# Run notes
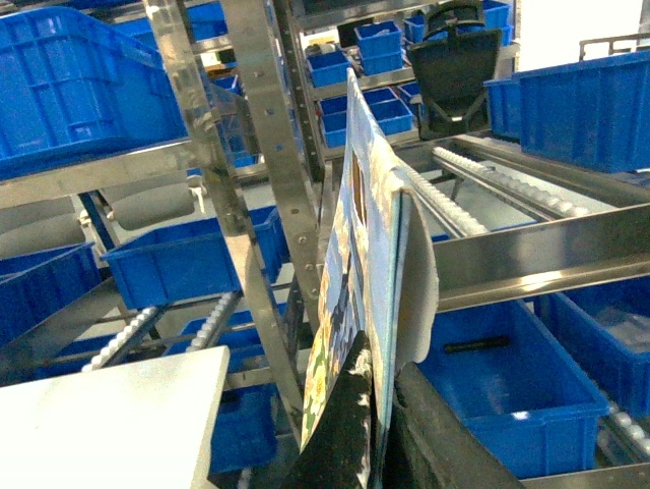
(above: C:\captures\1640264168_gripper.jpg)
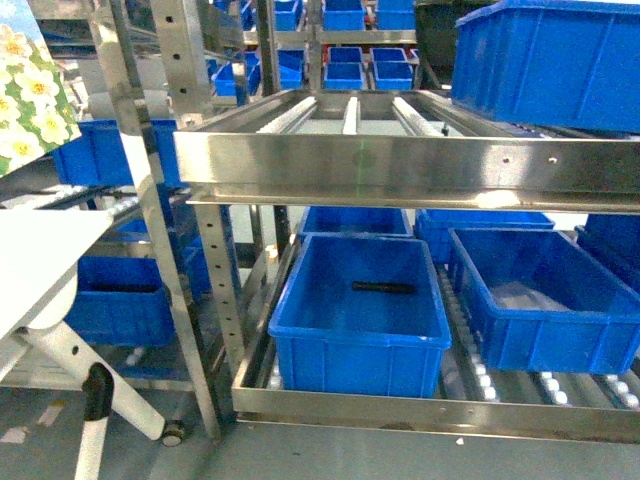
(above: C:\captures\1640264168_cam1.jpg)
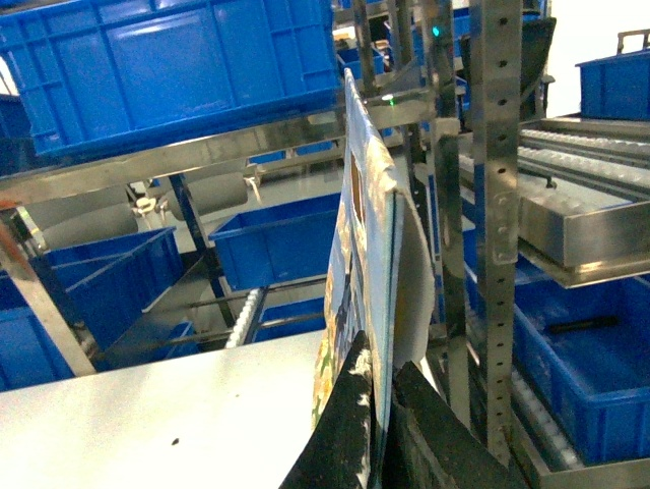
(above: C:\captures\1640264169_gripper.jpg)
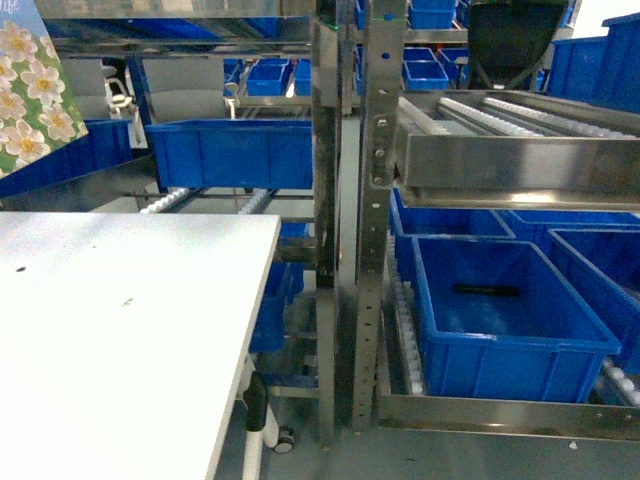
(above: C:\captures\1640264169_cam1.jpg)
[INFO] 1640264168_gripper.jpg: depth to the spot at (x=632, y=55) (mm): 586
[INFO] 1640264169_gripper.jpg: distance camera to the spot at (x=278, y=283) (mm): 1106
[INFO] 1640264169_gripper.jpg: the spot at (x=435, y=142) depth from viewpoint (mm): 562
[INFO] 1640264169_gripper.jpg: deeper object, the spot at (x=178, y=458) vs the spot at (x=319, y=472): spot at (x=178, y=458)
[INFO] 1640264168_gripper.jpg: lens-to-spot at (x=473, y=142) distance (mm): 1179
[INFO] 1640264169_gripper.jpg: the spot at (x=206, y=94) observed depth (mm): 510
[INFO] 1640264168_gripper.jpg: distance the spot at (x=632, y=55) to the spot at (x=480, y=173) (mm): 388
